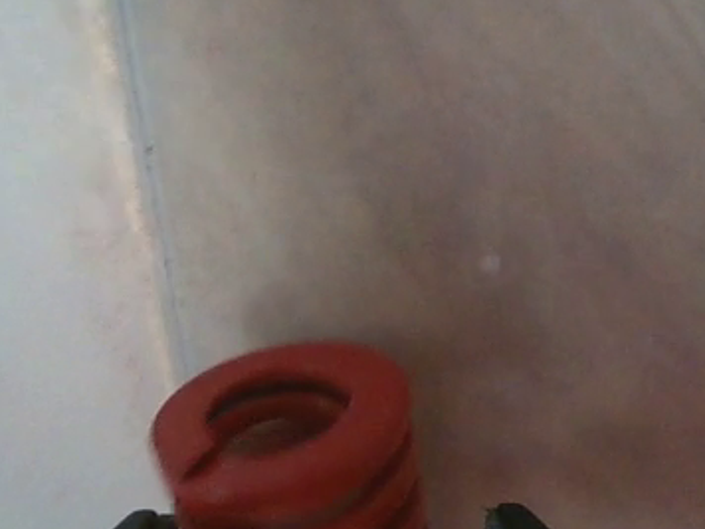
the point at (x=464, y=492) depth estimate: 11 cm
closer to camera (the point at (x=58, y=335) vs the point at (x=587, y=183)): The point at (x=587, y=183)
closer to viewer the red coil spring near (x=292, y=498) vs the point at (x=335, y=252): The red coil spring near (x=292, y=498)
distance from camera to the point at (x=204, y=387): 9 cm
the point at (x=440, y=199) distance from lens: 9 cm
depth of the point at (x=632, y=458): 10 cm
